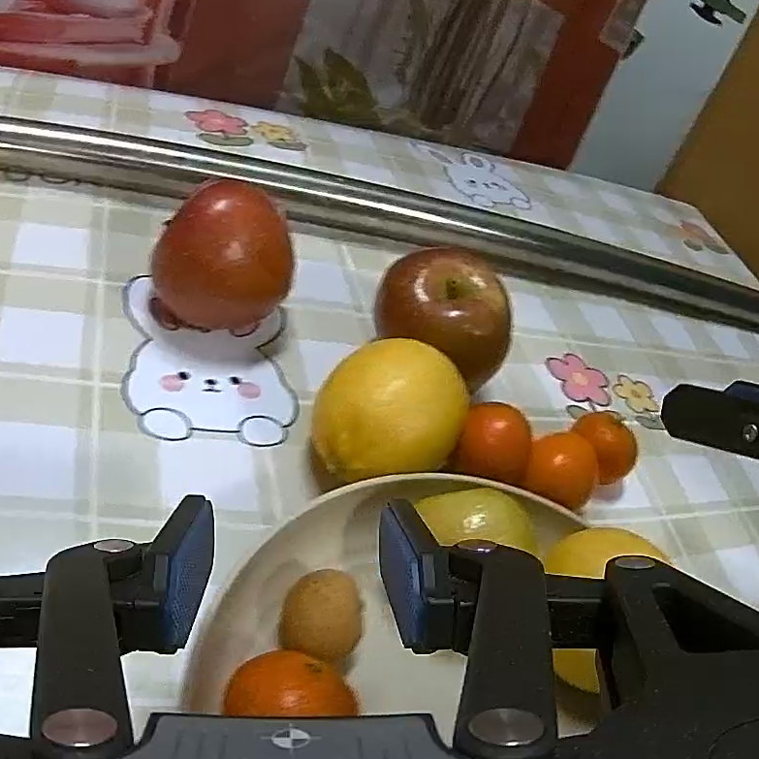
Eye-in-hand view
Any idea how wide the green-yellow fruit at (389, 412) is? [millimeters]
56 mm.
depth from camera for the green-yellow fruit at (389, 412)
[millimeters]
241 mm.
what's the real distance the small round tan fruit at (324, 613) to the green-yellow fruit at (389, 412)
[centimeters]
7.6 cm.
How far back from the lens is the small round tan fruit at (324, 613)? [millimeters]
190 mm.
